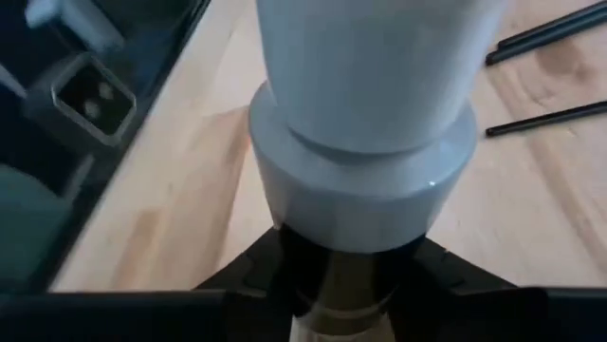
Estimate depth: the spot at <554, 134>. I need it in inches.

4.7 in

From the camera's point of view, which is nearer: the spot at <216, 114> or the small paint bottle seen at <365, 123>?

the small paint bottle seen at <365, 123>

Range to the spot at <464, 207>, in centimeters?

11.3 cm

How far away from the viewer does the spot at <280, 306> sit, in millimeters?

67 mm

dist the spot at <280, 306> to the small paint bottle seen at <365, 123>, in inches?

1.8 in

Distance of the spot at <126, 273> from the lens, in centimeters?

14.6 cm

